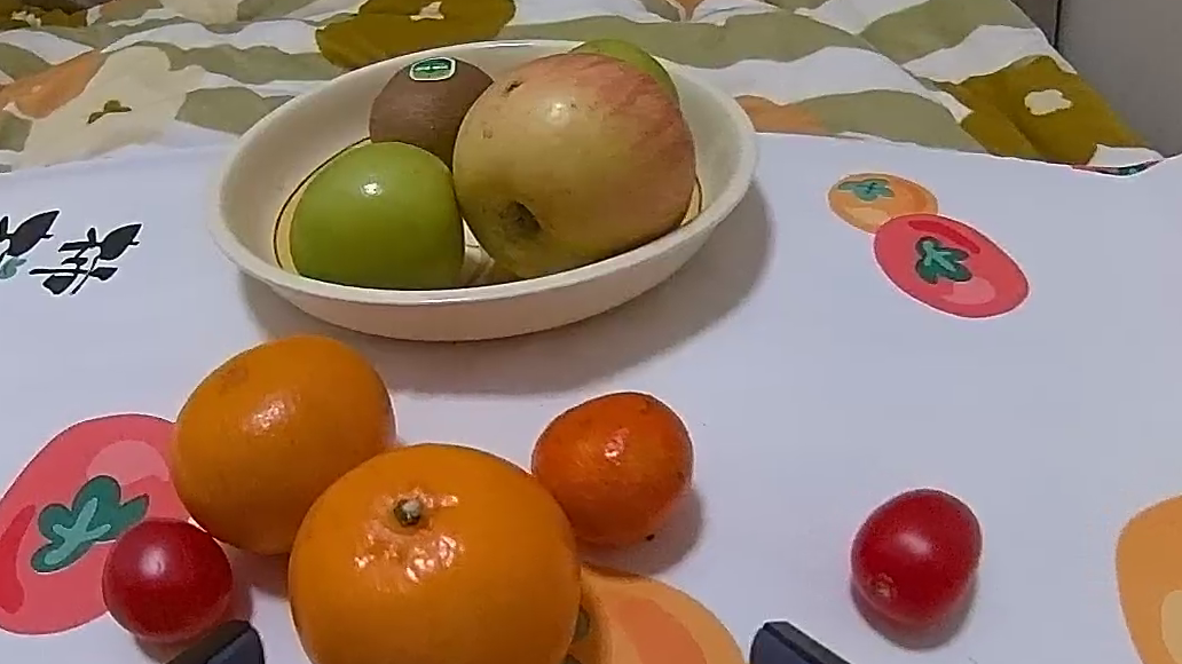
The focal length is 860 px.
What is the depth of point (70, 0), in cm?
134.7
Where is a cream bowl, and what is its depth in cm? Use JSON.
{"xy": [261, 178], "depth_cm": 32.0}
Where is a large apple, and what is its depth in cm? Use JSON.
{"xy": [574, 157], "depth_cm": 21.9}
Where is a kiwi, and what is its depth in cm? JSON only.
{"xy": [420, 105], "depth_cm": 31.3}
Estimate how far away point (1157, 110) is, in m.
0.824
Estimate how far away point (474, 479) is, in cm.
16.6
